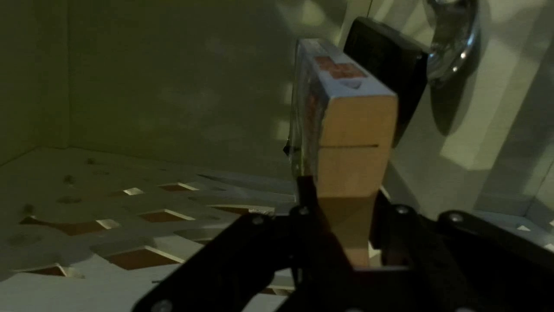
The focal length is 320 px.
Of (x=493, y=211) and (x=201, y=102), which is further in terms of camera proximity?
(x=493, y=211)

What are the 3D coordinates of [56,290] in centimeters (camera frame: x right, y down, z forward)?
(-12.8, 7.7, 18.3)

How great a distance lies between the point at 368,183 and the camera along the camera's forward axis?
135mm

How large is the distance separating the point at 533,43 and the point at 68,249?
0.949 ft

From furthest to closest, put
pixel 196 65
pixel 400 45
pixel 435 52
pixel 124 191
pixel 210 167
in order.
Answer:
pixel 210 167
pixel 196 65
pixel 124 191
pixel 400 45
pixel 435 52

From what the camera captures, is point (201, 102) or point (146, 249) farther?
point (201, 102)

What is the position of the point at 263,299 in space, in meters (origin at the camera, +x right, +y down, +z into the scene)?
(-0.010, 0.092, 0.207)

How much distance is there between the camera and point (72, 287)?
0.615ft

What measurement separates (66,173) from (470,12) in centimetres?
35.3

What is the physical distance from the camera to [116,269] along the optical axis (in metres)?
0.208

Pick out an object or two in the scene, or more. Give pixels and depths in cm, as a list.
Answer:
- book [357, 126]: 12.3 cm
- shelf board [476, 173]: 16.3 cm

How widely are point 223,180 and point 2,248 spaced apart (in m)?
0.203

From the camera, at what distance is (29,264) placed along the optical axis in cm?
19.7

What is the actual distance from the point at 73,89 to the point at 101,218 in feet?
0.565

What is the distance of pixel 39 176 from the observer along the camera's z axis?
11.73 inches

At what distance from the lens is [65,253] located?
21.3 centimetres

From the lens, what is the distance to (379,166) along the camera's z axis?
0.430ft

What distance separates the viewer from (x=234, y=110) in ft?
1.222
